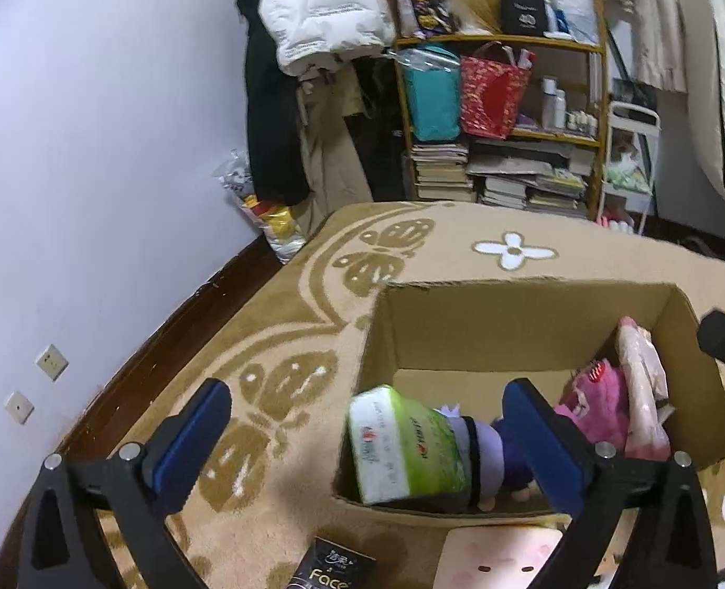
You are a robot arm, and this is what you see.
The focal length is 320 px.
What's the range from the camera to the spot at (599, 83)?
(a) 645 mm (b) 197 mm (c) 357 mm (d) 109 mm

(a)

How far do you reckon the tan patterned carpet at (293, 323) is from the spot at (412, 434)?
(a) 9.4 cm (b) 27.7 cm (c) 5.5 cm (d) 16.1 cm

(b)

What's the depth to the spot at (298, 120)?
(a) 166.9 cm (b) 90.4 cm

(b)

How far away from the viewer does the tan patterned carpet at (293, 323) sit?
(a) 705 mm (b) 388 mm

(b)

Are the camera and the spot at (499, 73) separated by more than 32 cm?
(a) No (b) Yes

(b)

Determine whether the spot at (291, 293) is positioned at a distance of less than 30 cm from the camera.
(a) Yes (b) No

(b)

